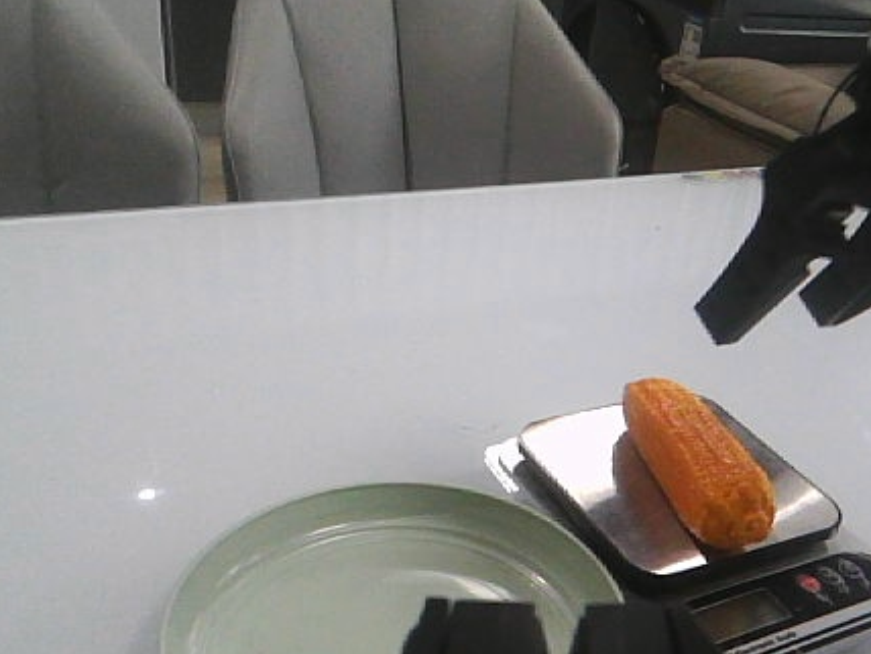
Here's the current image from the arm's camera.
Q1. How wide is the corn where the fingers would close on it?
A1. The corn has a width of 0.046 m.

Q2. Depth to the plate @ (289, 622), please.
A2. The distance between the lens and the plate @ (289, 622) is 0.447 m.

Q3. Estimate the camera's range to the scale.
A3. The distance between the lens and the scale is 0.484 m.

